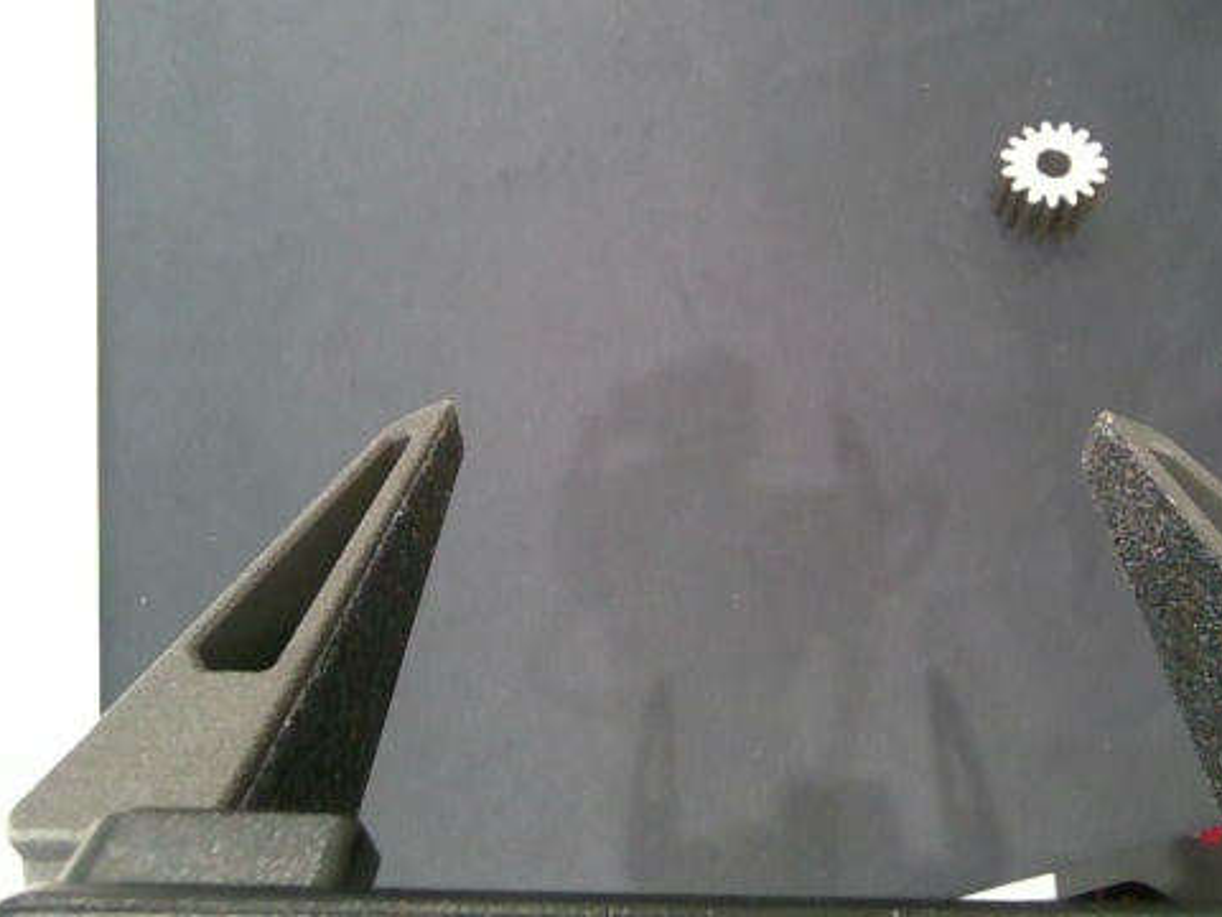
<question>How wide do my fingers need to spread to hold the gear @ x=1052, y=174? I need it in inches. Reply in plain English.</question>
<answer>Looks like 1.5 inches.</answer>
